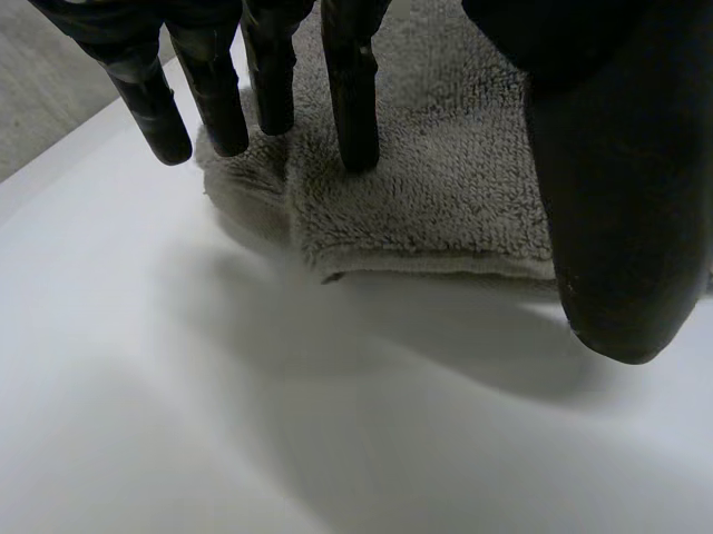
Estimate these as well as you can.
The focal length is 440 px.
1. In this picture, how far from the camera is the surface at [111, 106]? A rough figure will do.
Close to 55 centimetres.
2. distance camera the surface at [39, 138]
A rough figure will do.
Looks like 52 centimetres.
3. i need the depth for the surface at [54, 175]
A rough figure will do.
It's roughly 46 centimetres from the lens.
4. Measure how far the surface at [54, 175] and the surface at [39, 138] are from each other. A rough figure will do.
That's roughly 10 centimetres.
